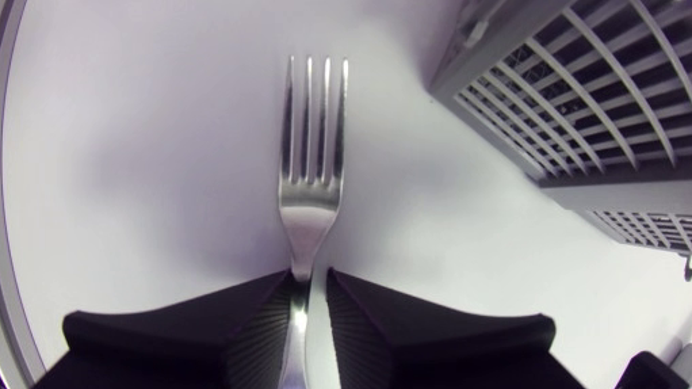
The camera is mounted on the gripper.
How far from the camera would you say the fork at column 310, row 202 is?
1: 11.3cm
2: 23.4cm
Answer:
1
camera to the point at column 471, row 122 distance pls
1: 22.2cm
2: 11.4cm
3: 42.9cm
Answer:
2
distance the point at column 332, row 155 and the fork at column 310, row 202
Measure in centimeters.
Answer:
2.0cm
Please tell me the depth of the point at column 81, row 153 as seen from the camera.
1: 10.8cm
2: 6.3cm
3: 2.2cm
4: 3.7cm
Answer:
1
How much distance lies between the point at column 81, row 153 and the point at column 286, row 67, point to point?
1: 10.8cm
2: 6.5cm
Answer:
1
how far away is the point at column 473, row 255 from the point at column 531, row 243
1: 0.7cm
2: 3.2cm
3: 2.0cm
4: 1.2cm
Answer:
2
